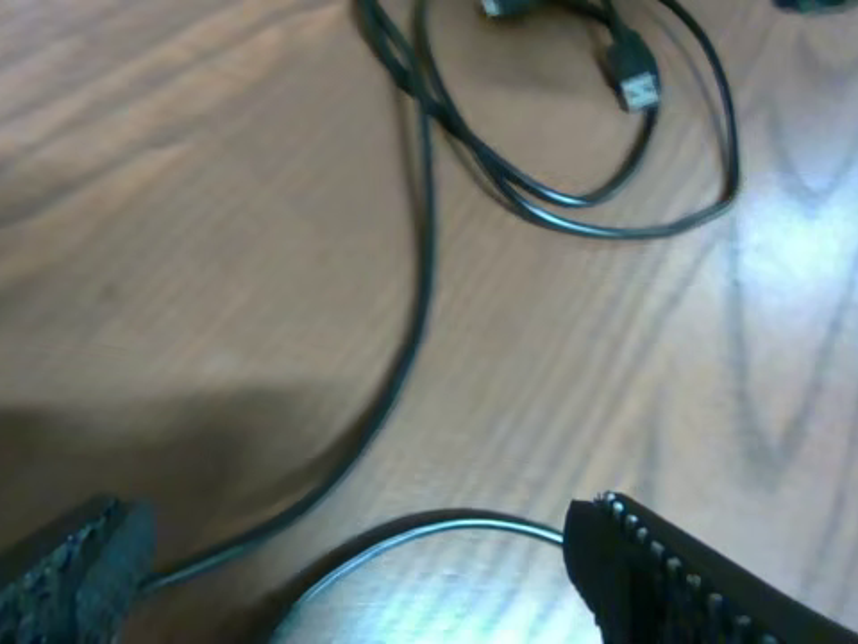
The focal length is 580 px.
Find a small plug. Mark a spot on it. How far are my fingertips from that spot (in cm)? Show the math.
Where the fingertips would meet: pixel (356, 528), depth ≈ 9.5 cm
Small plug: pixel (633, 68), depth ≈ 25.0 cm
Ahead = object depth − fingertip depth = 25.0 − 9.5 = 15.5 cm
Right of the fingertips ≈ 11.9 cm
Down from the fingertips ≈ -14.3 cm
Total distance = √(ahead² + right² + down²) = √(15.5² + 11.9² + (-14.3)²) = 24.2 cm
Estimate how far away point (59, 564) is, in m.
0.08
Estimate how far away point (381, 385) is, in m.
0.18
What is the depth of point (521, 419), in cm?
18.5
